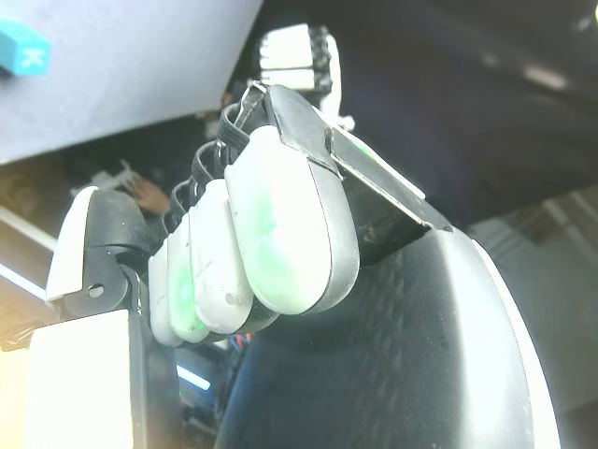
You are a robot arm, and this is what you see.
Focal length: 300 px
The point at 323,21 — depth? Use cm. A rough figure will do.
Approximately 60 cm.

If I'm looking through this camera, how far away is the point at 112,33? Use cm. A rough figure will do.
Approximately 34 cm.

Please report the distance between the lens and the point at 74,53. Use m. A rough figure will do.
Approximately 0.31 m.

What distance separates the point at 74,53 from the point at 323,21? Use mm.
Approximately 454 mm.

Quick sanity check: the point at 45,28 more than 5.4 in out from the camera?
Yes.

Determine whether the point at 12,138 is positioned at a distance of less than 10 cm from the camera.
No.

